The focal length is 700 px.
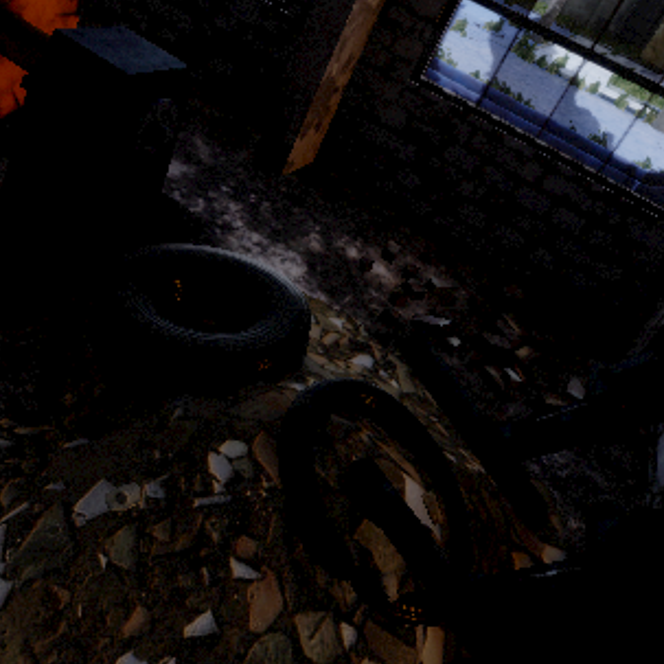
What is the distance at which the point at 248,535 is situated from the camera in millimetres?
3231

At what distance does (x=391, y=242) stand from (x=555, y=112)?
13297mm

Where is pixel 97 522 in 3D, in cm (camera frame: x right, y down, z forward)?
(-107, 84, 323)

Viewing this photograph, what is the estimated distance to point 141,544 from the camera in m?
3.15

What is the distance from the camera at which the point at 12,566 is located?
3.12 metres

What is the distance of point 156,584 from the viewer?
311 centimetres

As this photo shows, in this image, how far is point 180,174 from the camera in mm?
6606

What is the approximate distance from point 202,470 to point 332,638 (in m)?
0.91

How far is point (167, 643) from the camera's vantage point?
3042 mm

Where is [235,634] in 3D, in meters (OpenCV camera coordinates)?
(-0.42, 1.23, 3.07)

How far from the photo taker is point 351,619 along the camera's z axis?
10.6 ft

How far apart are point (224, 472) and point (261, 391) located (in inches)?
25.8

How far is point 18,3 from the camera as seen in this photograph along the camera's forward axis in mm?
4828

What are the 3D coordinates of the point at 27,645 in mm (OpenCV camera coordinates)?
(-1264, 1267, 2985)

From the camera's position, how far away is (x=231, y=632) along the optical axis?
10.1ft
